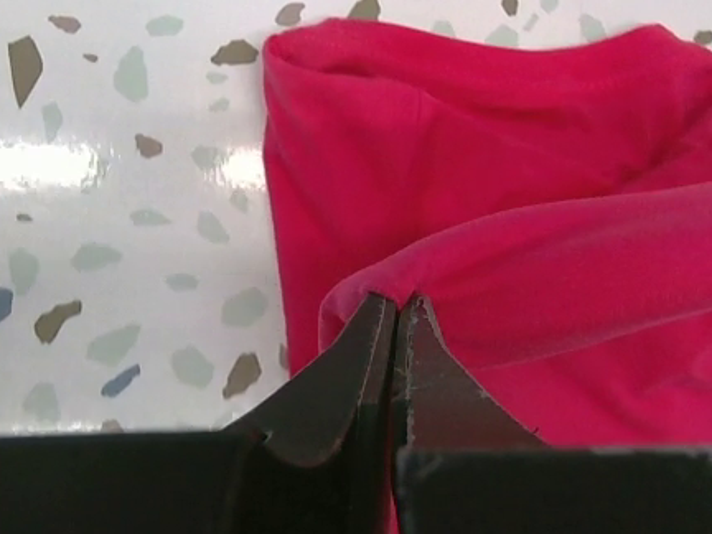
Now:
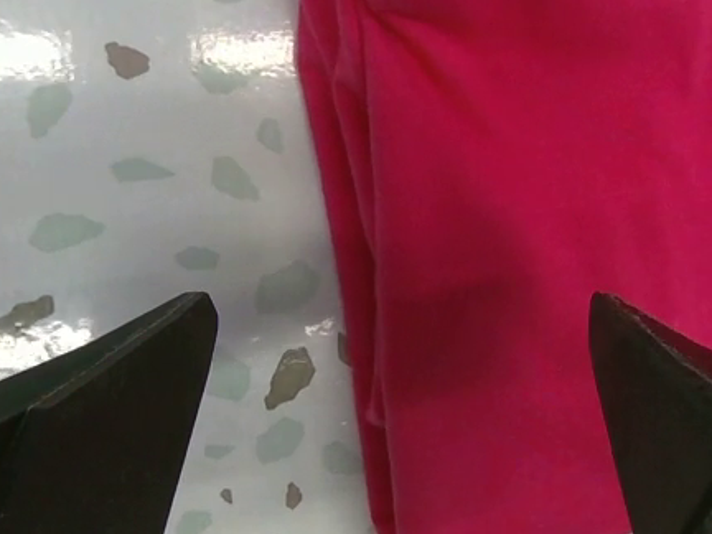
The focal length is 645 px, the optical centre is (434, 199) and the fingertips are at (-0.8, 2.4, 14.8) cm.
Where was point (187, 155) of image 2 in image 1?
[182, 210]
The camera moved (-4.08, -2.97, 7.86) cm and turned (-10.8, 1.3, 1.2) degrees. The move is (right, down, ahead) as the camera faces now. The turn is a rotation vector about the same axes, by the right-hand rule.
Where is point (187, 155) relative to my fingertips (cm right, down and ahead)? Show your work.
Match in image 1: (182, 210)
Lens distortion: small
Corrected for the turn = (182, 210) rotated by (10.8, -1.3, -1.2) degrees = (160, 92)
Disparity in y = 92 − 155 = -63 px
Pixels from centre = 92 − 199 = -107 px
Depth = (focal length × move down − pixels from centre × move ahead) / disparity = (645 × (-2.97) − (-107) × 7.86) / (-63) = (-1915.65 − (-841.02)) / (-63) = -1074.63 / (-63) = 17.1 cm
Right of the camera = (x − centre x) × depth / focal length = (187 − 434) × 17.1 / 645 = -6.5 cm
Down from the camera = (y − centre y) × depth / focal length = (155 − 199) × 17.1 / 645 = -1.2 cm
From the fingertips = (right, down, depth) − fingertips = (-6.5, -1.2, 17.1) − (-0.8, 2.4, 14.8) = (-5.7, -3.6, 2.3) cm
Between the fingers? no
